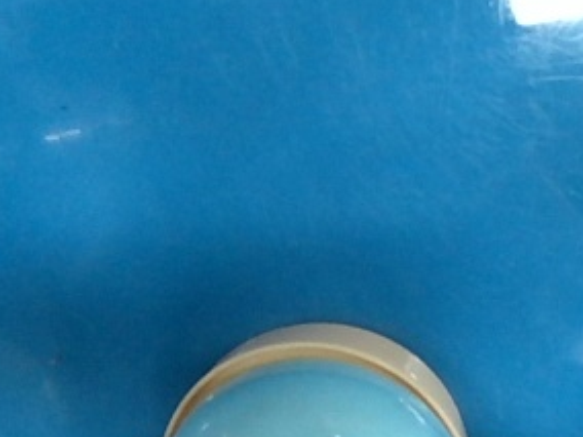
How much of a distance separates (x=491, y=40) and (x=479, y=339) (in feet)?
0.192

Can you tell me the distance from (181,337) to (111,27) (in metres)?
0.064

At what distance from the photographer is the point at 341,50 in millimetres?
155

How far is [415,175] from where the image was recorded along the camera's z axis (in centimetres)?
15.4

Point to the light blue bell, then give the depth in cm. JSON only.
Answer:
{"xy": [321, 435], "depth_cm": 12.9}

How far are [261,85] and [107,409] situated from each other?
0.244 ft

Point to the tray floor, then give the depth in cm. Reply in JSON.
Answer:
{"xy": [321, 5], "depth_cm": 15.4}

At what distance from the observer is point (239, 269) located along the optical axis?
0.162m

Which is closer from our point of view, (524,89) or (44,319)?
(524,89)

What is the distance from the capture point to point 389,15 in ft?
0.500

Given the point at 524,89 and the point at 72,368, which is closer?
the point at 524,89

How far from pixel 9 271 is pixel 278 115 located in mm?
65

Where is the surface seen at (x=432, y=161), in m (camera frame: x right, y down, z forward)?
(0.028, -0.011, 0.154)

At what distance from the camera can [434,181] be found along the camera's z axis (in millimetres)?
154

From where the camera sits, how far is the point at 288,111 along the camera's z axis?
0.158 m

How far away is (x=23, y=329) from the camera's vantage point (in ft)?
0.563

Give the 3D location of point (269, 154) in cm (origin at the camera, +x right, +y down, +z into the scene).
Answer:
(-0.4, -1.3, 15.9)

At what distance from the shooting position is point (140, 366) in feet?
0.551
